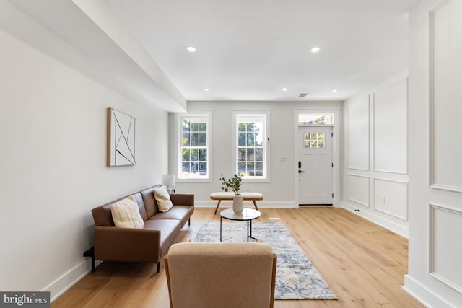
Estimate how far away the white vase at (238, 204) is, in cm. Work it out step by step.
Opposite edges: (238, 193), (238, 214)
Actual span ≈ 29.9 cm
Apparent span = 214 - 193 = 21 px
Focal length ≈ 220 px
Distance from the camera = focal length * actual span / apparent span = 220 * 29.9 / 21 = 313.2 cm
